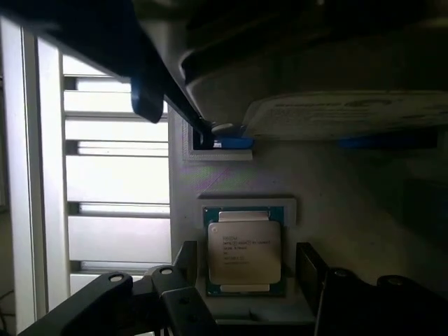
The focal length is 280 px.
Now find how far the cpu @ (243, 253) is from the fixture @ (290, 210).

approx. 3.7 cm

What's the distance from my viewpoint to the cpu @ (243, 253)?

approx. 15.8 cm

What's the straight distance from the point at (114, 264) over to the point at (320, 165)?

approx. 14.7 cm

